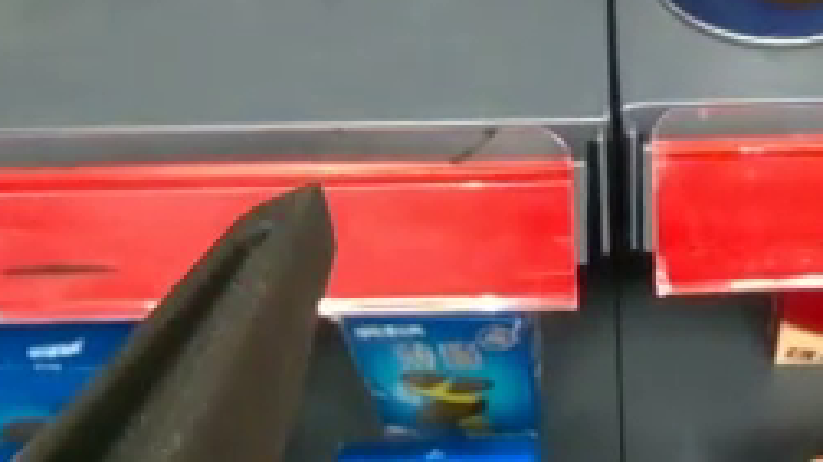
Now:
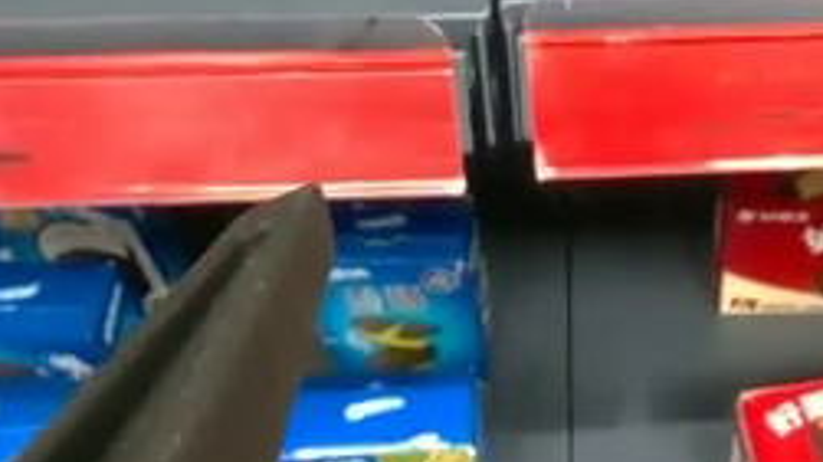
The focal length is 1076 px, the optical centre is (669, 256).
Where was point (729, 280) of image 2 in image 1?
[786, 331]
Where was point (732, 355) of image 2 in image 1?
[789, 408]
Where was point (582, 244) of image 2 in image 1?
[633, 296]
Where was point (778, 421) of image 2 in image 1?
out of view
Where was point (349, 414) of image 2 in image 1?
out of view
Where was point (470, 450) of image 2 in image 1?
out of view
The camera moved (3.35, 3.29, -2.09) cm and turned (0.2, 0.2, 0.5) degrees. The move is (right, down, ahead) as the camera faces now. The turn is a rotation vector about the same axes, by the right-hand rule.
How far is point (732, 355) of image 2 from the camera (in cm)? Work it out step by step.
Same point in image 1: (789, 408)
Lens distortion: small
With the camera's turn undone = (789, 408) rotated by (-0.2, -0.2, -0.5) degrees = (787, 411)
Shift in y = 411 - 355 = 56 px
Pixels from centre = 411 - 256 = 155 px
Depth = (focal length * move down - pixels from centre * move ahead) / shift = (1076 * 3.29 - 155 * (-2.09)) / 56 = (3540.04 - (-323.95)) / 56 = 3863.99 / 56 = 69.0 cm
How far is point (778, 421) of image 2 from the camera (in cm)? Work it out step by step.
Same point in image 1: out of view, so can't triangulate
Estimated depth ≈ 54.9 cm
